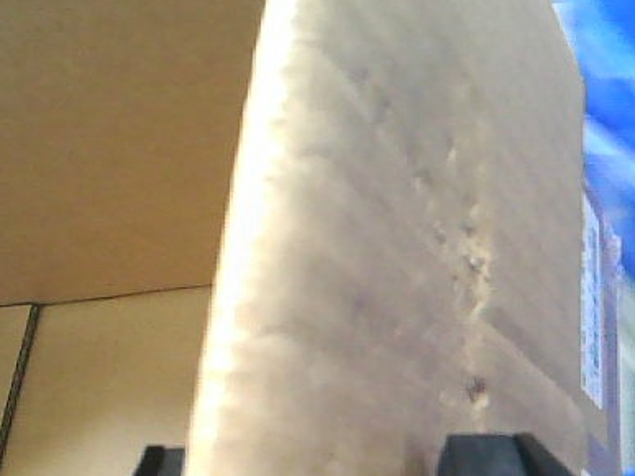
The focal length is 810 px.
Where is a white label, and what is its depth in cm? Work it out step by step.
Position in the image: (593, 335)
Endpoints: (593, 209), (593, 399)
Size in the image = 399 - 209 = 190 px
Real size ≈ 5.3 cm
Distance = focal length · real size / size in the image = 810 · 5.3 / 190 = 22.6 cm
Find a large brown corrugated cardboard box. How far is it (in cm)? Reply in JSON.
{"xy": [30, 73], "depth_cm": 26.4}
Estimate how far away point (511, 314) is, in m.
0.148
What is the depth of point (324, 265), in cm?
9.3
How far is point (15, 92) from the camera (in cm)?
27.1
